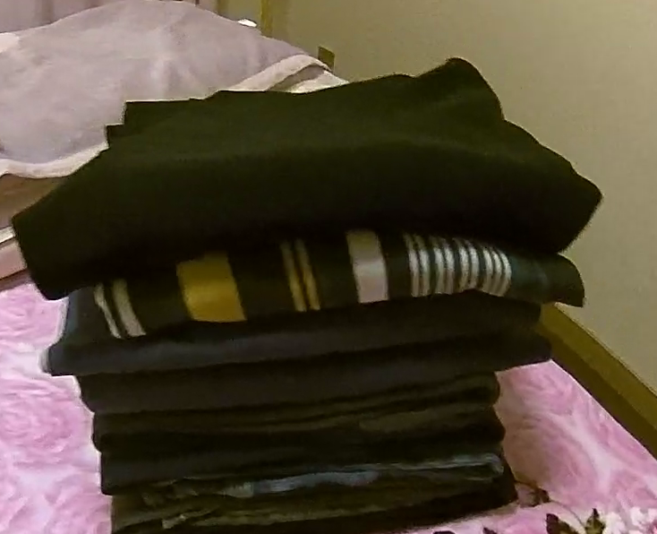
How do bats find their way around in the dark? Many bats use echolocation, making calls and listening for the echoes.
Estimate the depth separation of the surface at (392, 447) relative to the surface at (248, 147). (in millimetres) roughly 105 millimetres
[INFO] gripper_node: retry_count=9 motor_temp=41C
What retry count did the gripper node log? 9 retries
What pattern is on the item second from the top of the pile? Yellow and whitish stripes on dark fabric
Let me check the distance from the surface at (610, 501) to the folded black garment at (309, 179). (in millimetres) roughly 460 millimetres
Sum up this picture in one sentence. A stack of folded, mostly dark clothes sits on a pink floral-patterned cover near a pale wall.
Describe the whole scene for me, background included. A neat pile of folded dark fabric items stands on a pink floral surface that looks like a bed. Behind it there is a pale, rumpled cover with a light edge. A plain beige wall with a darker strip along its bottom is on the right.
